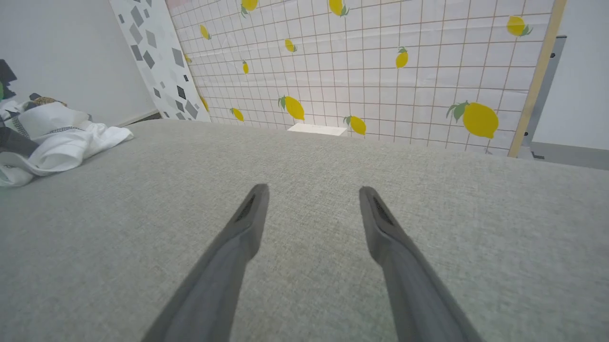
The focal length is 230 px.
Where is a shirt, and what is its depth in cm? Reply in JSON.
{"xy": [57, 143], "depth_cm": 27.4}
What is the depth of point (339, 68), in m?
0.73
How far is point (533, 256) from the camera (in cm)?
11.3
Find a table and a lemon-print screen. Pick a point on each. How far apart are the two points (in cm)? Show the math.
Table: pixel (305, 162), depth ≈ 23.3 cm
Lemon-print screen: pixel (380, 71), depth ≈ 66.9 cm
Gap across the image ≈ 34.9 cm
Depth gap = 66.9 − 23.3 = 43.6 cm
Straight-line distance = √(gap across the image² + depth gap²) = √(34.9² + 43.6²) = 55.8 cm
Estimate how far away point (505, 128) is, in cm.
57.5
